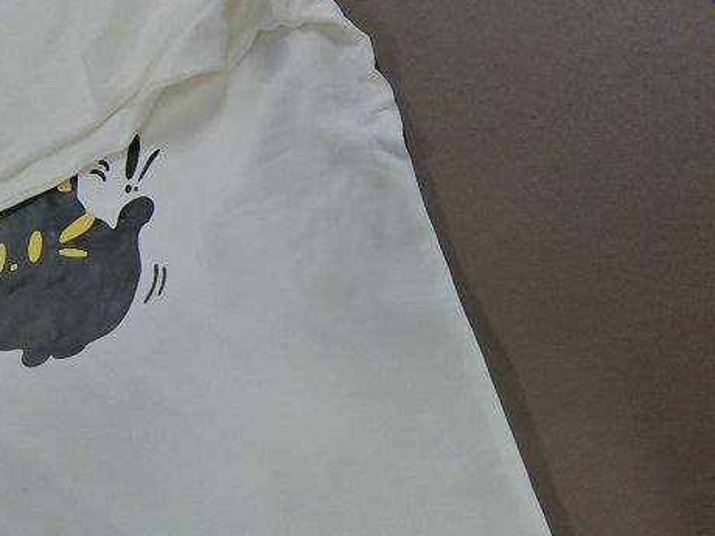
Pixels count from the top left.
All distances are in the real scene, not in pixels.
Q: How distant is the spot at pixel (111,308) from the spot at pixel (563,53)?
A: approximately 11 in
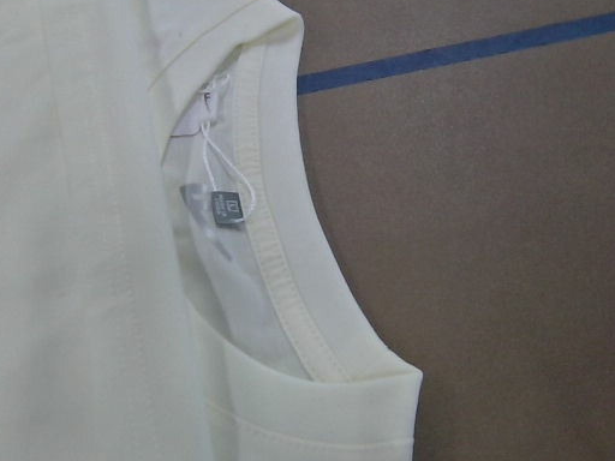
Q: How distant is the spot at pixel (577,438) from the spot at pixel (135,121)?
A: approximately 8 in
